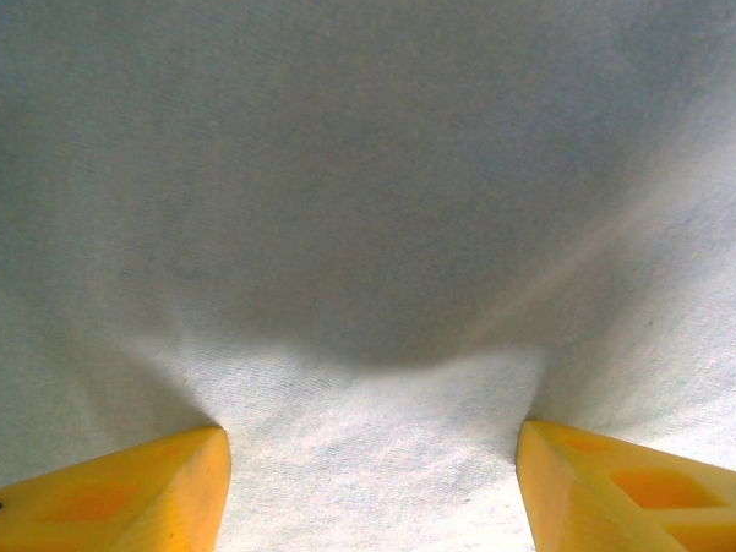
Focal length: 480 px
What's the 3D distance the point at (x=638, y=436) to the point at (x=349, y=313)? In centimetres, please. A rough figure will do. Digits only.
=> 7
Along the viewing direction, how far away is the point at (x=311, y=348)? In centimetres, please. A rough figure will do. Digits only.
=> 8
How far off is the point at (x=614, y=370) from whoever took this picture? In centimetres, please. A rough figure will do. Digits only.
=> 9
